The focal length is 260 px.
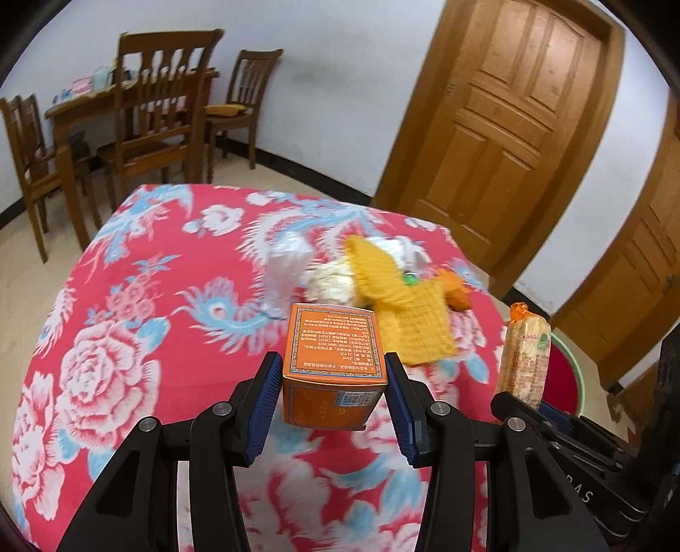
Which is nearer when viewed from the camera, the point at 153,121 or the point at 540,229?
the point at 153,121

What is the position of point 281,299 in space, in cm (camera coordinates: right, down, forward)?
(-4.4, 0.7, 22.2)

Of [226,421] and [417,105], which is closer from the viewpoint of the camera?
[226,421]

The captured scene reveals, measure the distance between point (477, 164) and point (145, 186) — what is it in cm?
155.8

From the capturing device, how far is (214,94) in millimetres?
1511

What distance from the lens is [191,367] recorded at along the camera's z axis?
0.179 meters

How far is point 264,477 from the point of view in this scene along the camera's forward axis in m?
0.139

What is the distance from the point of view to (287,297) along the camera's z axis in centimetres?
22.3

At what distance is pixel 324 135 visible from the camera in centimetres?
143.3

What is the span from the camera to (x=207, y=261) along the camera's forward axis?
0.259m

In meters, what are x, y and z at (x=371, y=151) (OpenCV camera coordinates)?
(0.216, -0.802, 1.355)

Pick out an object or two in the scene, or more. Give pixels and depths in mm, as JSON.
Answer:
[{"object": "wooden door", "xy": [506, 119], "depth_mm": 979}, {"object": "orange box", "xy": [334, 361], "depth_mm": 108}, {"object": "red floral tablecloth", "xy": [128, 318], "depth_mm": 185}]

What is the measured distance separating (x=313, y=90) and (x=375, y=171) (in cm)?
67.5

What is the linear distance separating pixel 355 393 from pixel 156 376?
16.0cm

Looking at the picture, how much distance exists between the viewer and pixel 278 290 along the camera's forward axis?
21.5 centimetres

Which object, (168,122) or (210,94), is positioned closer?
(168,122)

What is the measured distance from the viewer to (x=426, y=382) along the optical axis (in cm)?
22.5

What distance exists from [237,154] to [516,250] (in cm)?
209.9
